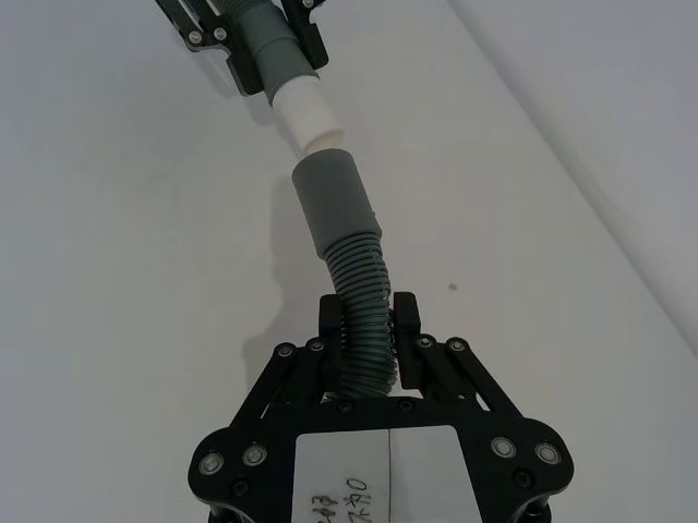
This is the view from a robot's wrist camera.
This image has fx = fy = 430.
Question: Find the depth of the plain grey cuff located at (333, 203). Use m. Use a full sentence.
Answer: The distance between the lens and the plain grey cuff located at (333, 203) is 0.166 m.

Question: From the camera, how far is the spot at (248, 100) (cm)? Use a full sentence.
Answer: The camera sees the spot at (248, 100) at a depth of 22.6 cm.

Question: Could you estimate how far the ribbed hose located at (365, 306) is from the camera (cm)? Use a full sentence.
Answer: The estimated depth of the ribbed hose located at (365, 306) from the camera is 15.9 cm.

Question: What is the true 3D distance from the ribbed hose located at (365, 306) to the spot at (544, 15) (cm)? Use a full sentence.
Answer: Taking depth into account, the ribbed hose located at (365, 306) and the spot at (544, 15) are 27.4 cm apart.

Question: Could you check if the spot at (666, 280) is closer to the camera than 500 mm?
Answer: yes

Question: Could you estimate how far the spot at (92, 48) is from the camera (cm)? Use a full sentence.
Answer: The spot at (92, 48) appears at a camera distance of 21.3 cm.

